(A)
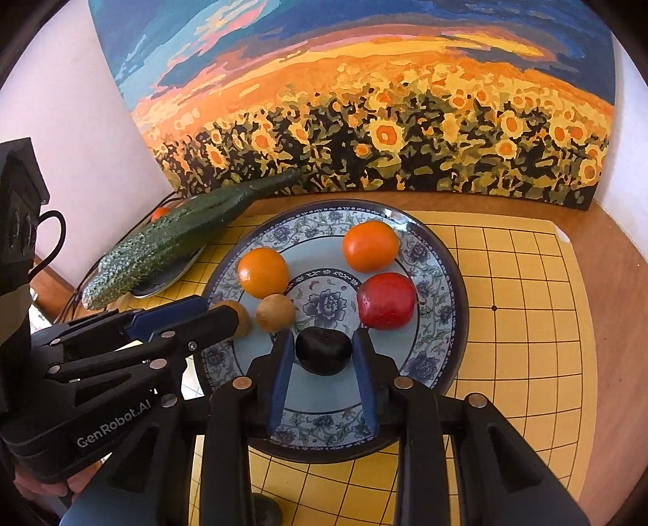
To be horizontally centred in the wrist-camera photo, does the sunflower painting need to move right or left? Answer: left
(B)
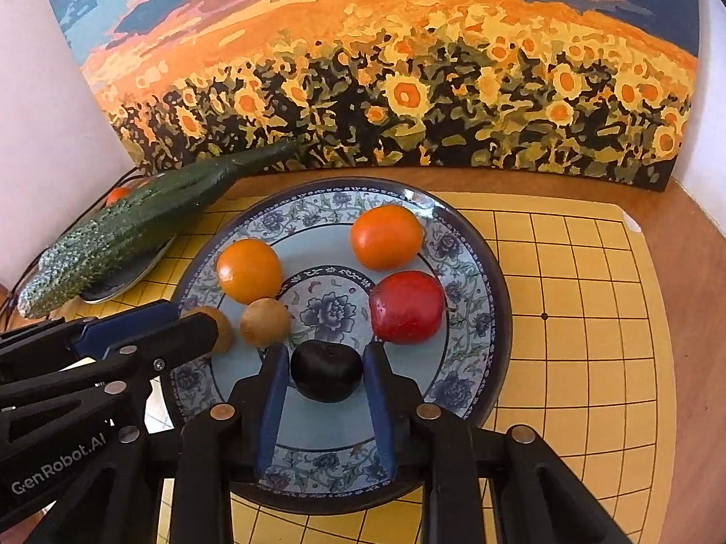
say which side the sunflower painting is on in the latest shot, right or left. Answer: right
